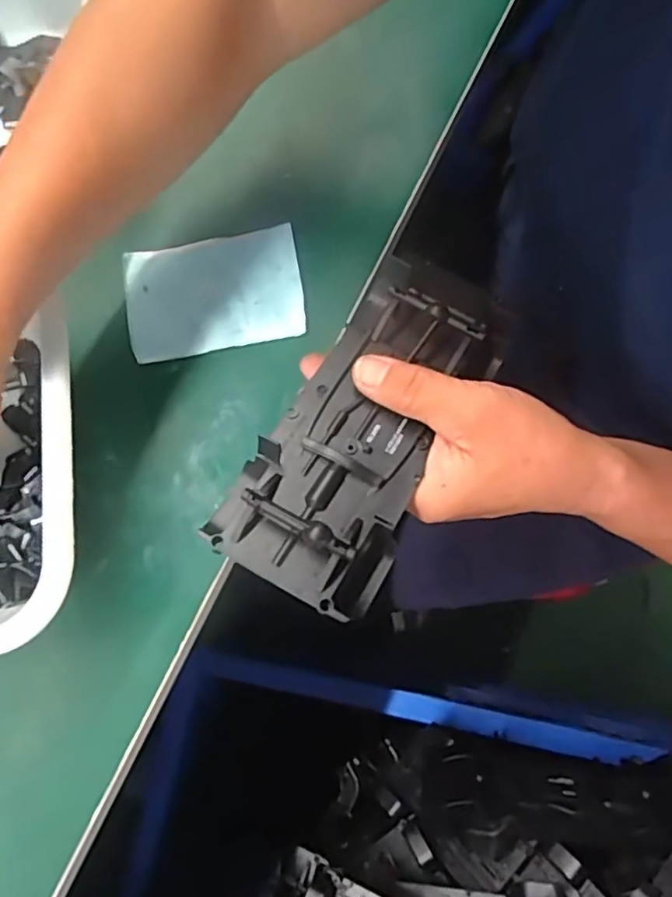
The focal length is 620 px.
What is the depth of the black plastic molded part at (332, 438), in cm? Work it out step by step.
Opposite edges: (469, 284), (276, 588)
Actual size ≈ 16.8 cm
Size in pixels = √((469 − 276)² + (588 − 284)²) = 360 px
Distance from the camera = focal length × actual size ÷ size in pixels = 620 × 16.8 ÷ 360 = 28.9 cm
